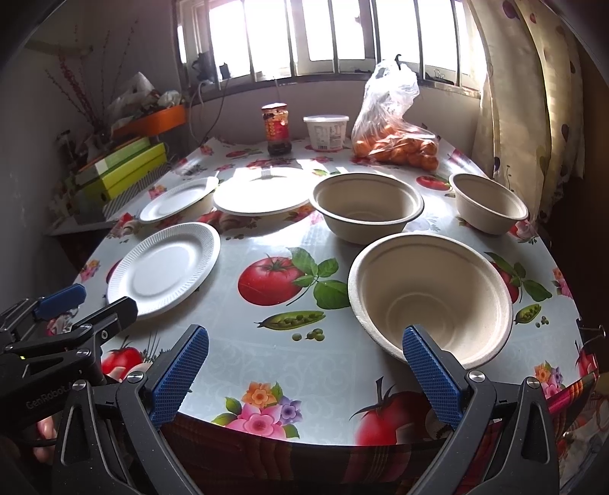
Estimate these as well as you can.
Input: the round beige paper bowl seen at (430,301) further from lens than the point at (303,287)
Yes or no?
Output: No.
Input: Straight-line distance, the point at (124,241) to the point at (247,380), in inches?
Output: Estimated: 14.4 in.
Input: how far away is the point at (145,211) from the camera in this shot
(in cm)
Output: It's about 39.0 cm away.
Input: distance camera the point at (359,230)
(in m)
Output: The depth is 0.222 m.
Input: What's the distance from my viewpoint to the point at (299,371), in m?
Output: 0.159 m.
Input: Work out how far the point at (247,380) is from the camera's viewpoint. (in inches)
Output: Looks like 6.1 in.
